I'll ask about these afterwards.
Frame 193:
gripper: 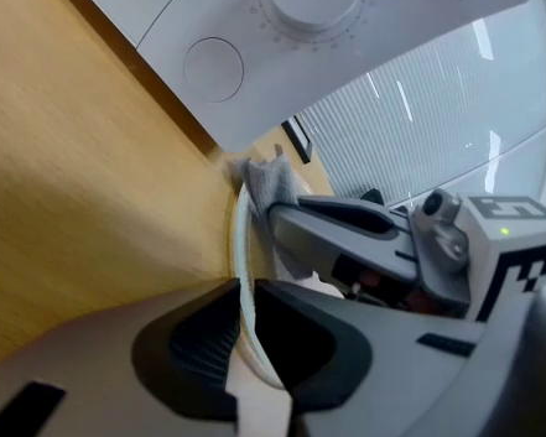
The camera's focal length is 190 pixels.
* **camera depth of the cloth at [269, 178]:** 0.134m
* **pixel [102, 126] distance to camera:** 0.065m
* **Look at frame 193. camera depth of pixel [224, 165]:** 0.148m
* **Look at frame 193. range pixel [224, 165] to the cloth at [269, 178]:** 0.043m
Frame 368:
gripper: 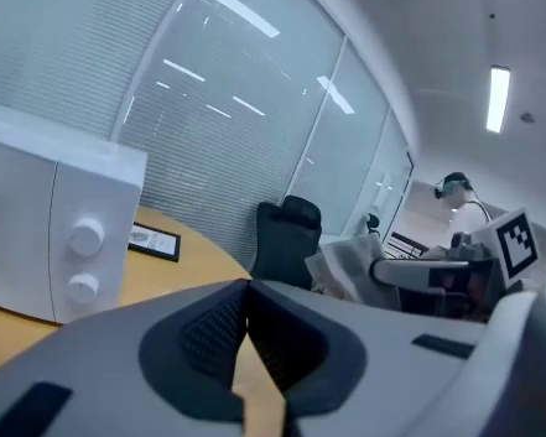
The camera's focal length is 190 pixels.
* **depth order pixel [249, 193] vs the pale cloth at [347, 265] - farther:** Pixel [249, 193]
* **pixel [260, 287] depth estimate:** 0.113m
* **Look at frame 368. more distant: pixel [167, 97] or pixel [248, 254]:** Pixel [248, 254]
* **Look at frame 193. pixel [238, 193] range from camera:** 0.152m
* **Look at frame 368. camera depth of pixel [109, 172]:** 0.152m
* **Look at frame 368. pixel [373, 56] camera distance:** 1.329m
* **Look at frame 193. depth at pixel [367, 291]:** 0.104m
